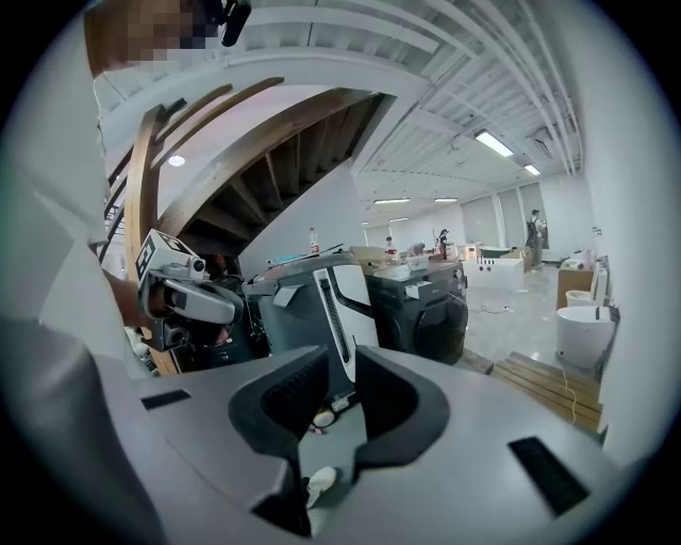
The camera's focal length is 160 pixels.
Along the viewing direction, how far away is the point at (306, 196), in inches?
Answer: 81.1 inches
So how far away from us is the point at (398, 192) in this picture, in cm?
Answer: 433.9 centimeters
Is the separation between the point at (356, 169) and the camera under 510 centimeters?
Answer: Yes
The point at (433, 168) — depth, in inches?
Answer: 120.3 inches
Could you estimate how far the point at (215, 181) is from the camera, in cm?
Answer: 68.2 centimeters
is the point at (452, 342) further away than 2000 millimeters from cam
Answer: No
